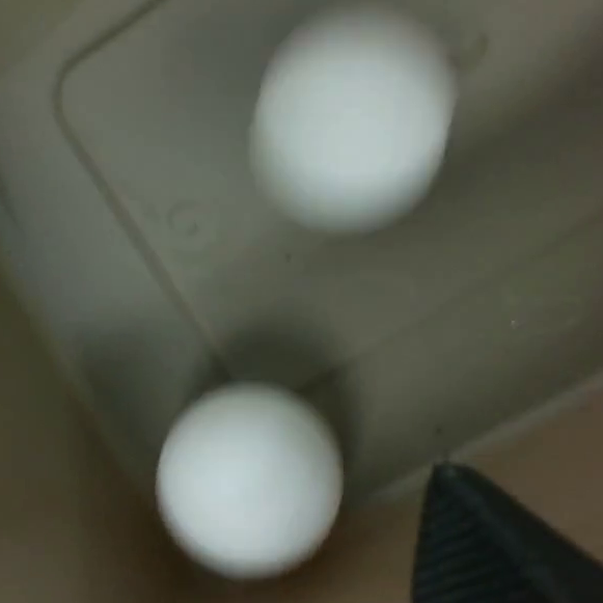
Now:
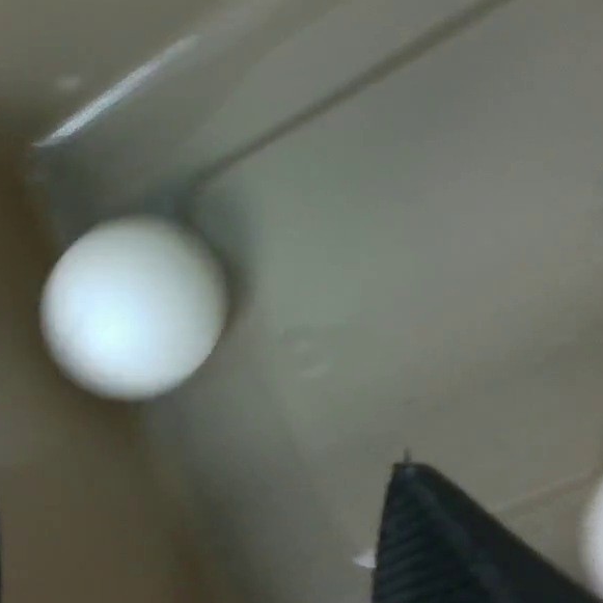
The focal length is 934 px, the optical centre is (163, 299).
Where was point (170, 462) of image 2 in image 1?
[72, 349]
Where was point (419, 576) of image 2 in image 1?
on the gripper
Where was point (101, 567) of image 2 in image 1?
[24, 451]
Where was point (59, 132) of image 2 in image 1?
out of view
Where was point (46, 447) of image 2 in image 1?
out of view
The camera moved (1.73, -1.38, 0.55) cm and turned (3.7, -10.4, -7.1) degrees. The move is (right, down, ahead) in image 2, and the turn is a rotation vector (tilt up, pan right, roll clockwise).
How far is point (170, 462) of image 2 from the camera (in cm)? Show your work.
In image 1: (72, 349)
Lens distortion: small
With the camera's turn undone = (72, 349) rotated by (-3.7, 10.4, 7.1) degrees = (232, 408)
Shift in x = 232 - 170 = 62 px
Pixels from centre = 232 - 163 = 69 px
Depth = (focal length * move right - pixels from centre * move ahead) / shift = (934 * 1.73 - 69 * 0.55) / 62 = (1615.82 - 37.95) / 62 = 1577.87 / 62 = 25.4 cm
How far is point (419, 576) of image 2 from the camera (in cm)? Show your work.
In image 1: it moves with the camera, so can't triangulate
Depth by eye ~ 9.7 cm
